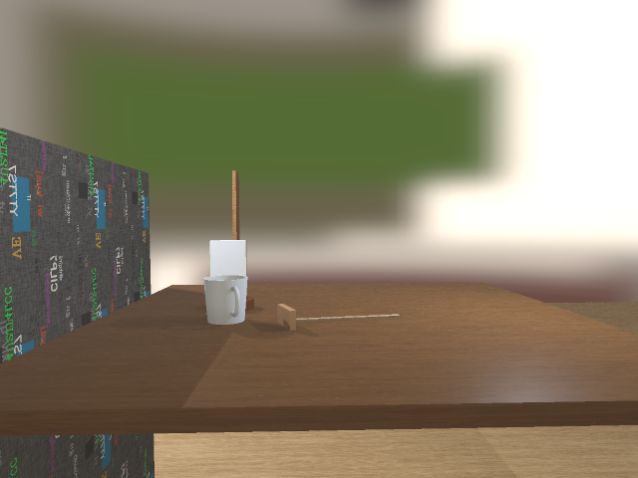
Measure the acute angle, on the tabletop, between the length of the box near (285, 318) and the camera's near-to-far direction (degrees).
24 degrees
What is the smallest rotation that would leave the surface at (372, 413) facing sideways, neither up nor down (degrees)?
0 degrees
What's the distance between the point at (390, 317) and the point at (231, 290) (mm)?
357 millimetres
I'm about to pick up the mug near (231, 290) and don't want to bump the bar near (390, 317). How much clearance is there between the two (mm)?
91 millimetres
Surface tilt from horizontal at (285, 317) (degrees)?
90 degrees
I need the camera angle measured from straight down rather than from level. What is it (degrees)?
88 degrees
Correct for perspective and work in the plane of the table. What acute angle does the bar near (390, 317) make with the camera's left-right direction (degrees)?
10 degrees
